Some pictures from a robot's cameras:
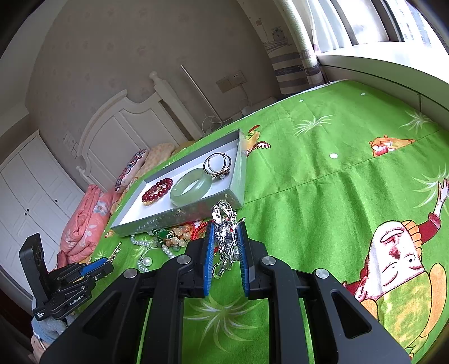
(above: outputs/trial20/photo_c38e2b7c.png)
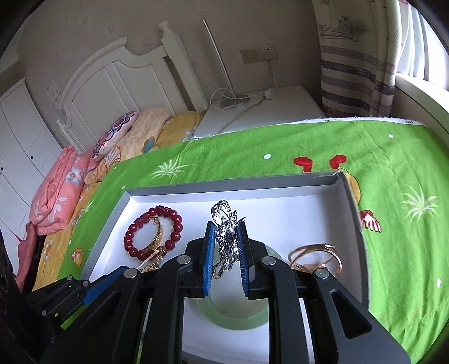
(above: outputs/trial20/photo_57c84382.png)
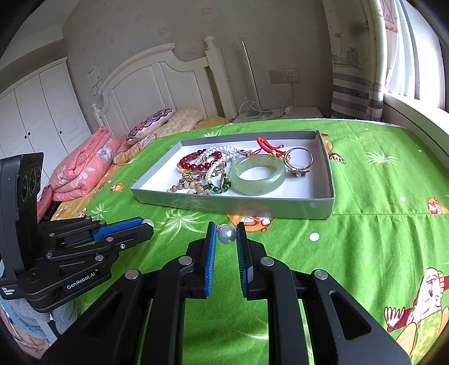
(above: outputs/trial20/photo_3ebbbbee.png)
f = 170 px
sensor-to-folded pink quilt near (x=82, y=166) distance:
81.3 centimetres.
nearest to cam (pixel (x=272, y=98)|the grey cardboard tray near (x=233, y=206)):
The grey cardboard tray near (x=233, y=206).
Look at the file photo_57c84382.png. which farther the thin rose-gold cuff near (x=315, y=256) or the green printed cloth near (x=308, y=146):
The green printed cloth.
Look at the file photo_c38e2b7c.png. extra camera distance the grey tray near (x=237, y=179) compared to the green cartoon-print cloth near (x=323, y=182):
4.6 centimetres.
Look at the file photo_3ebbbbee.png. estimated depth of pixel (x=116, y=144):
111.1 centimetres.
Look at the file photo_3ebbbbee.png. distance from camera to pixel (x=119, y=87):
114.4 centimetres.
